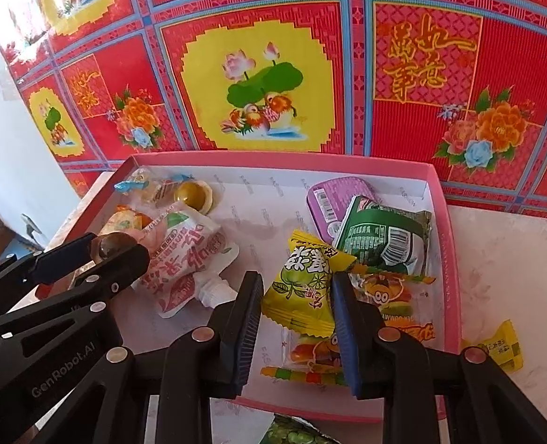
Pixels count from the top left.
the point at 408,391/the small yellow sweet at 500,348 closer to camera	the point at 408,391
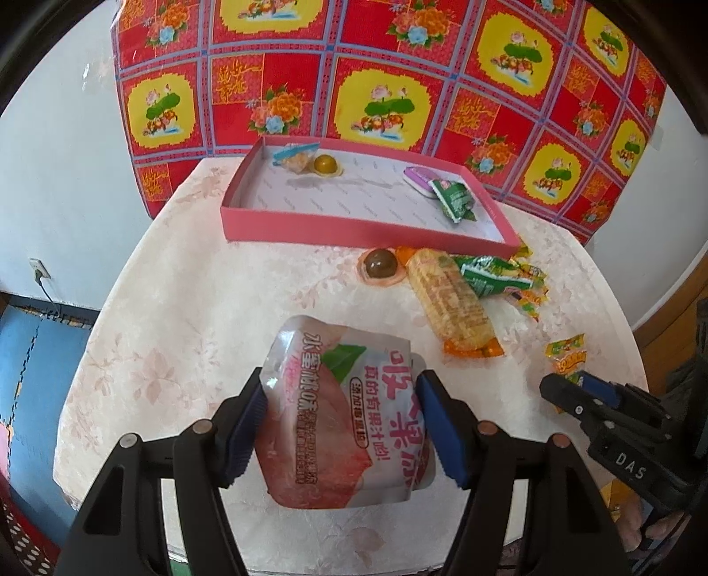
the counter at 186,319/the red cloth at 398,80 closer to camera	the counter
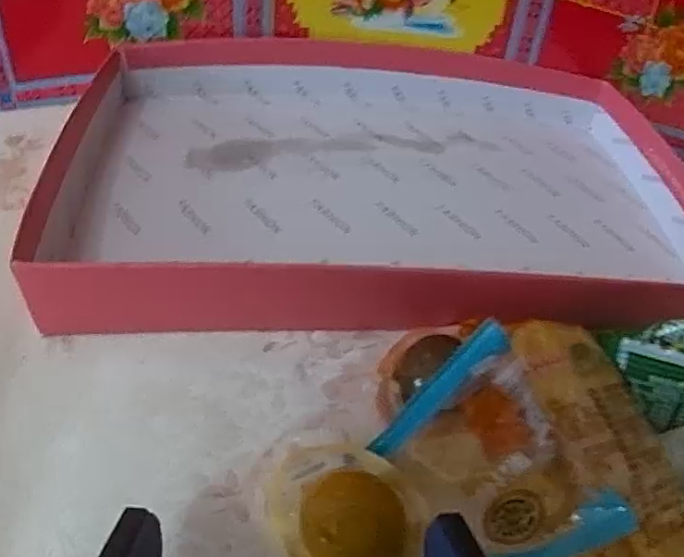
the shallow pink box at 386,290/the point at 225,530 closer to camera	the point at 225,530
